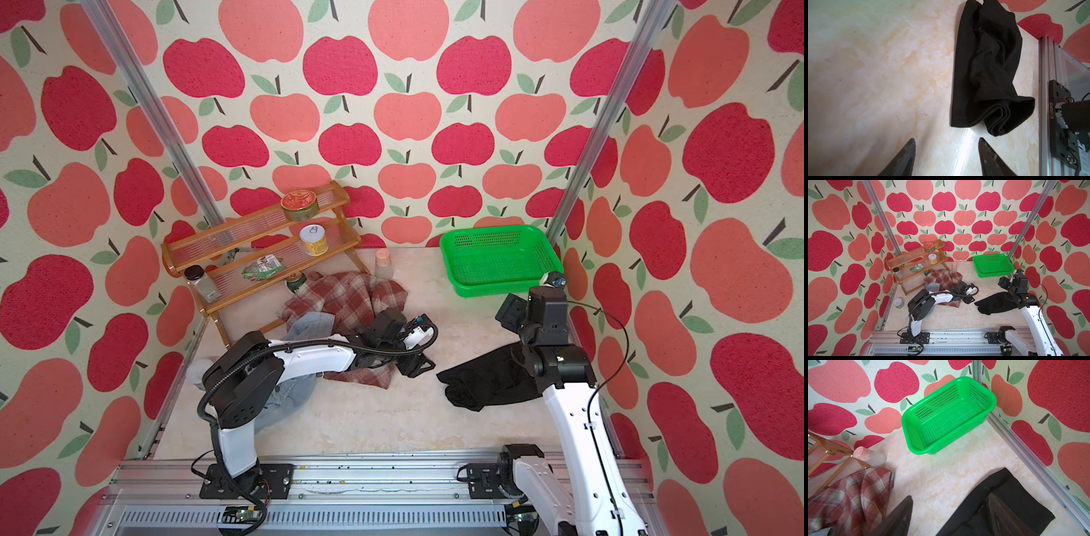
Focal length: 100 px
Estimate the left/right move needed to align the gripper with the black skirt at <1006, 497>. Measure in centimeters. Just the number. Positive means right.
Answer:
15.6
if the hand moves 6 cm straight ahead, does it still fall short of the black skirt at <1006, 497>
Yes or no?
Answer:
Yes
